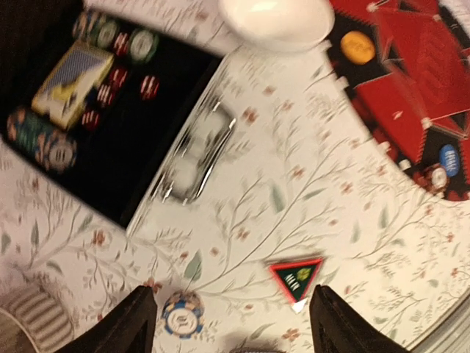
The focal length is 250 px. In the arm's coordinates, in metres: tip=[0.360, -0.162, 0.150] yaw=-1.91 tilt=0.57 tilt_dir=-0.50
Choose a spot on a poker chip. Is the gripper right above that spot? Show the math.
Poker chip: at (144, 40)
Going straight down, the gripper lands at: (218, 242)
Offset right in the image ≈ -0.085 m
Offset up in the image ≈ 0.215 m
Image right, in the arm's axes = (cos(yaw), sin(yaw)) = (cos(-1.91), sin(-1.91)) = (-0.333, -0.943)
Image up, in the arm's axes = (-sin(yaw), cos(yaw)) = (0.943, -0.333)
Move = offset right × image right + offset up × image up = -0.085 × (-0.333, -0.943) + 0.215 × (0.943, -0.333) = (0.231, 0.009) m
Target = tip + move = (0.360, -0.162) + (0.231, 0.009) = (0.591, -0.153) m
Distance to move = √(0.231² + 0.009²) = 0.231 m
Lined up (within 0.02 m)? 0.231 ≥ 0.02, so no
